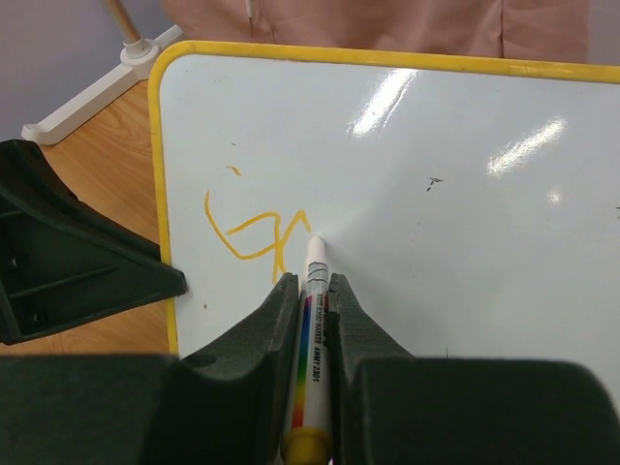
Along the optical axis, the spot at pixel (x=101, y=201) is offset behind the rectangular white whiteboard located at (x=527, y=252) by 32.3 centimetres.
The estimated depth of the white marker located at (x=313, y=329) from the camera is 11.0 centimetres.
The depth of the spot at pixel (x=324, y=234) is 19.3 centimetres.
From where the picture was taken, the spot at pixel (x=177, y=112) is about 19.0 centimetres away.
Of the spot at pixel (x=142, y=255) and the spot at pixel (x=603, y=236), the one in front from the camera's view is the spot at pixel (x=603, y=236).
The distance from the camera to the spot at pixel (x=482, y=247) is 16.7 centimetres.
